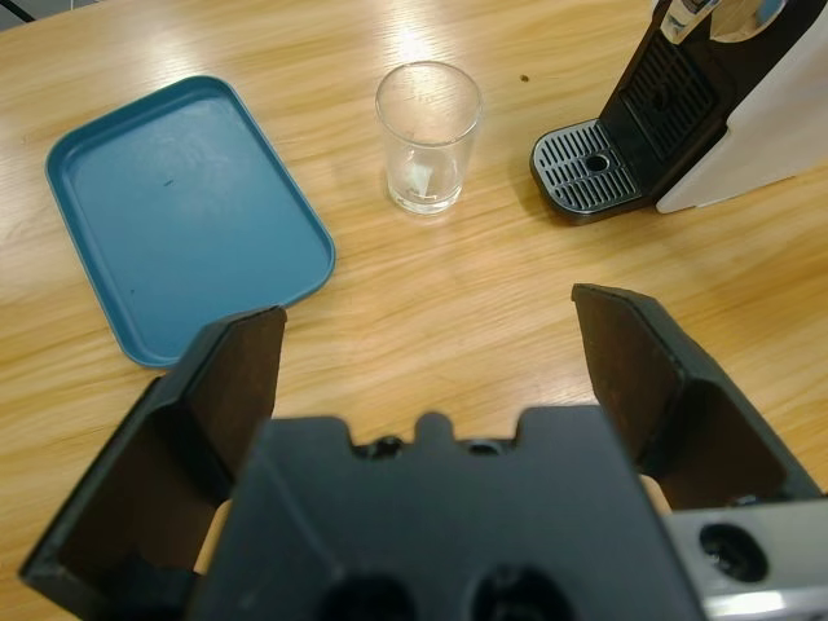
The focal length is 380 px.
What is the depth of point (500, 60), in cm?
38.0
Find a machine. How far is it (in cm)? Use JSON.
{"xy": [714, 115], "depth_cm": 23.8}
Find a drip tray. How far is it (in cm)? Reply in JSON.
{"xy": [582, 174], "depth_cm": 31.8}
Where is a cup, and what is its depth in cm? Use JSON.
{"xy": [430, 102], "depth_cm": 29.3}
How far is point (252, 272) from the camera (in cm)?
30.5
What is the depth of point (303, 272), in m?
0.31
